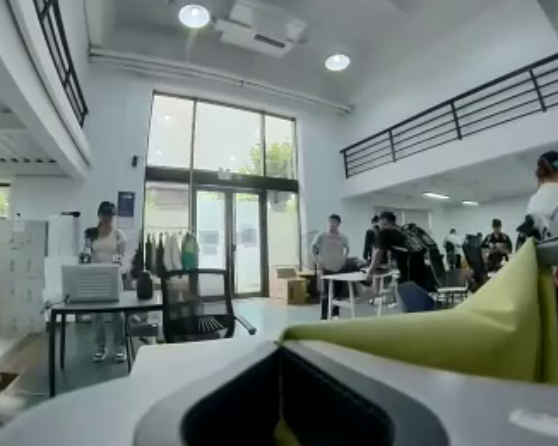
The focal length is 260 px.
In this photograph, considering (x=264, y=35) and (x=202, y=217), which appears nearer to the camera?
(x=264, y=35)

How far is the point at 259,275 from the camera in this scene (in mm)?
5655

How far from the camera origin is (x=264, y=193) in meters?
5.94

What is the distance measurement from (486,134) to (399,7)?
3.13 m

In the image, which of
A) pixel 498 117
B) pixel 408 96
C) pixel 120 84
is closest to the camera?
pixel 498 117

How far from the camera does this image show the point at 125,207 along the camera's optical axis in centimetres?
423.5

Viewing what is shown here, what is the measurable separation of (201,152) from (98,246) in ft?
11.30

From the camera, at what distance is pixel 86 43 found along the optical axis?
3402 millimetres

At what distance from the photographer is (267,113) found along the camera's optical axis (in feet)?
20.10

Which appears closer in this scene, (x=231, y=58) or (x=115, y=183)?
(x=115, y=183)

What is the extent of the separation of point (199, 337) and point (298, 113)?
5.97 metres

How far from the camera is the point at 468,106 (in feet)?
12.86

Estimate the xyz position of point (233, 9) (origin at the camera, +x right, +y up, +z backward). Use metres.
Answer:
(-0.786, 3.774, -3.746)

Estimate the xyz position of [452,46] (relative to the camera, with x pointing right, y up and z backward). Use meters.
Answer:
(3.513, 3.526, -4.040)

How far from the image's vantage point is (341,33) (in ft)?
16.17

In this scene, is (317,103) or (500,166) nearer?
(500,166)

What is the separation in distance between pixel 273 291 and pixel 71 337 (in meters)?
3.82

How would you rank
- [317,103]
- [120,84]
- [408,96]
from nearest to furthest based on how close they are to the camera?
[120,84] < [408,96] < [317,103]

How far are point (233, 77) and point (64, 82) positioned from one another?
3293 millimetres

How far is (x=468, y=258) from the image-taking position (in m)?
3.26

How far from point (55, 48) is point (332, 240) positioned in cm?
436.4

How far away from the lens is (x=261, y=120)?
6060 mm

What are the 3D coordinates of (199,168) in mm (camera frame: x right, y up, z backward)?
(-1648, 1139, -5178)
